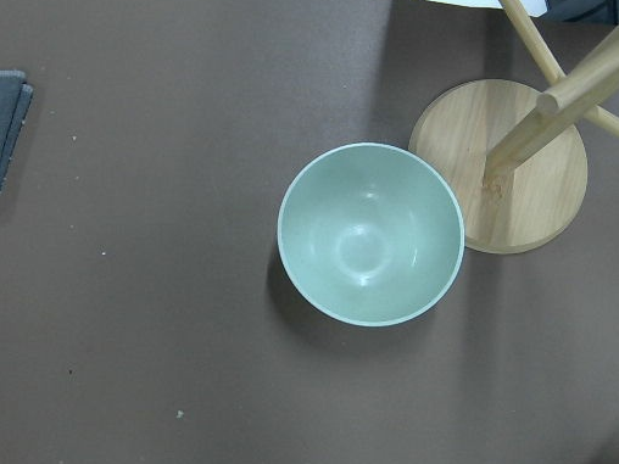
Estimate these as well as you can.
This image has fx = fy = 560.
Is point (95, 458) less than 40 in out from the lens? True or false?
Answer:
True
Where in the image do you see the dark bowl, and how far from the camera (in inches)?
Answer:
Not visible
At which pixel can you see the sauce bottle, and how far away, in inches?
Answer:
Sauce bottle not visible
Need depth of point (74, 211) from the camera.
Answer:
18.0 in
Guess how far the green bowl is from the lens.
Answer:
17.7 in
